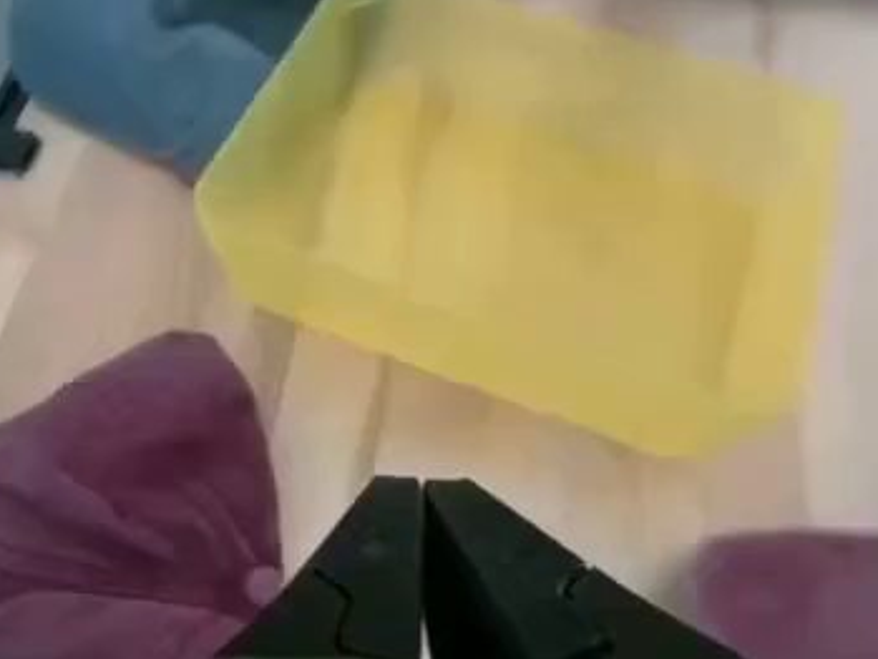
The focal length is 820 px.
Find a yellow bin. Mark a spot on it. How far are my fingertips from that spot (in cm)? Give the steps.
Where the fingertips would meet: at (417, 494), depth ≈ 10.9 cm
Yellow bin: at (511, 192), depth ≈ 43.5 cm
Forward = object depth - fingertip depth = 43.5 - 10.9 = 32.6 cm
Right of the fingertips ≈ 8.2 cm
Down from the fingertips ≈ -10.6 cm
Distance = √(forward² + right² + down²) = √(32.6² + 8.2² + (-10.6)²) = 35.2 cm
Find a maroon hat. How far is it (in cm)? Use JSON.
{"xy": [69, 544], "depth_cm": 29.7}
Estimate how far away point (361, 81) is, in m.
0.471
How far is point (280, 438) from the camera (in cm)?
36.4
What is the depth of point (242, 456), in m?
0.328
